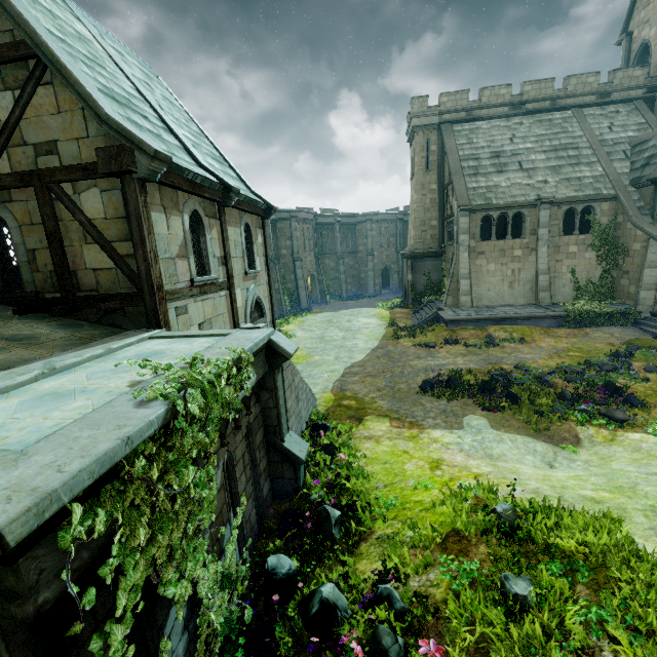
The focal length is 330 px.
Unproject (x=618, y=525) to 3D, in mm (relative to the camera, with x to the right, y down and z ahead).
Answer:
(4293, 2910, 4863)

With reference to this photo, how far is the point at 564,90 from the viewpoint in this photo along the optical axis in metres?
24.3

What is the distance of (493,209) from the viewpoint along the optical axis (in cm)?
2167

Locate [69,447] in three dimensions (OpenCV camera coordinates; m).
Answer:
(-2.16, 0.99, 2.74)

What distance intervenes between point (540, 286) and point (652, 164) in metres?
8.94

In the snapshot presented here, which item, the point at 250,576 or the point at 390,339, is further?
the point at 390,339

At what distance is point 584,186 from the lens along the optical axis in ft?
69.2

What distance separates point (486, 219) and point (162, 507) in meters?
29.7

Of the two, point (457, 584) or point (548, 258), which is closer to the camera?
point (457, 584)

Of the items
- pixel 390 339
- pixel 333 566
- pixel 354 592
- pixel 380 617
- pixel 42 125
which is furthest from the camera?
pixel 390 339

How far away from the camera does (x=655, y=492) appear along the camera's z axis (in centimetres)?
602

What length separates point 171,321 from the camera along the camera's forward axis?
26.7ft

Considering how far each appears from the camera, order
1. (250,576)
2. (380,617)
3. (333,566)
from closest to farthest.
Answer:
(380,617) → (333,566) → (250,576)

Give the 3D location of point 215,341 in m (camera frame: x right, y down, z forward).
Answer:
(-2.24, 0.25, 6.50)

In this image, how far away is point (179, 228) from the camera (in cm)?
859

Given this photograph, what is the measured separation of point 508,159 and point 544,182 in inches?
122

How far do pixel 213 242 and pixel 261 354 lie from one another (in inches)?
214

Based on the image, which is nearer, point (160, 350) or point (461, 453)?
point (160, 350)

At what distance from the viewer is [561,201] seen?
20.9 meters

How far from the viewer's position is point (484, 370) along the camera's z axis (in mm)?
14172

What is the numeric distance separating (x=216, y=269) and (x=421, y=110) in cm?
2426

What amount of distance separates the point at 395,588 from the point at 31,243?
33.8 feet

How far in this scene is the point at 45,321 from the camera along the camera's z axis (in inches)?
290
